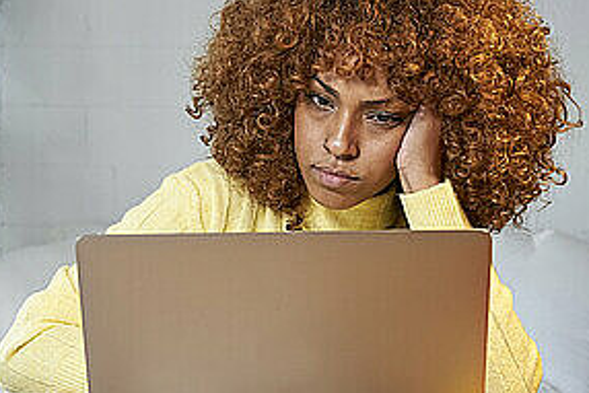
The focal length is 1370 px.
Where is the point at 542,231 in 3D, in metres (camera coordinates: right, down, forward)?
(0.71, 0.10, 3.92)

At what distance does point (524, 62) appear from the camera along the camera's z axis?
2054 mm

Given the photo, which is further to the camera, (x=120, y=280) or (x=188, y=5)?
(x=188, y=5)

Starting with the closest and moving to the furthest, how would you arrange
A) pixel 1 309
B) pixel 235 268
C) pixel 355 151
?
1. pixel 235 268
2. pixel 355 151
3. pixel 1 309

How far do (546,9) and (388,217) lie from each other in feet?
6.97

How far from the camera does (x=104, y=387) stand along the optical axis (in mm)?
1324

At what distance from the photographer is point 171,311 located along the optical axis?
130 centimetres

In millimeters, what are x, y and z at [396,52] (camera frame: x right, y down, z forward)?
(142, -200, 1902)

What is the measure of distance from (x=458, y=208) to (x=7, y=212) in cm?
251

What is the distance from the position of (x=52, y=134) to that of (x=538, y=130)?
7.69 ft

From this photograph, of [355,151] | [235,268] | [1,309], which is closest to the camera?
[235,268]

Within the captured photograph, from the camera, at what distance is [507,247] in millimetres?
3734

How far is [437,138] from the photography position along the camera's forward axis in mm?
1970

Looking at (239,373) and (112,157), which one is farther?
(112,157)

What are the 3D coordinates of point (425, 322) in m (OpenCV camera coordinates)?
(0.12, 0.12, 1.30)

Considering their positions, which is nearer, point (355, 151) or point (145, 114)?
point (355, 151)

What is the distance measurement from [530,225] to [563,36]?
572 millimetres

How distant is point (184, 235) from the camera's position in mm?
1299

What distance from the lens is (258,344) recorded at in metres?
1.30

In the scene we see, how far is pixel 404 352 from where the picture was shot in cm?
130

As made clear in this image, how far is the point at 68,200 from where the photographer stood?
4139 mm

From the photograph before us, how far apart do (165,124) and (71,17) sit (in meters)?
0.43

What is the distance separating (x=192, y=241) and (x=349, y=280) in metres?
0.15
